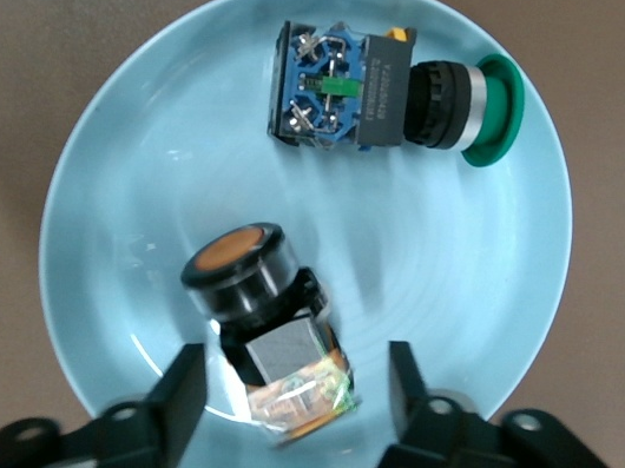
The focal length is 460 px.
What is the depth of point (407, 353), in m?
0.15
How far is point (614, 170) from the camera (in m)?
0.20
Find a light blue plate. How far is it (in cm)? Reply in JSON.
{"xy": [436, 252], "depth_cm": 18.5}
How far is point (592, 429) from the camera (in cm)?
22.4
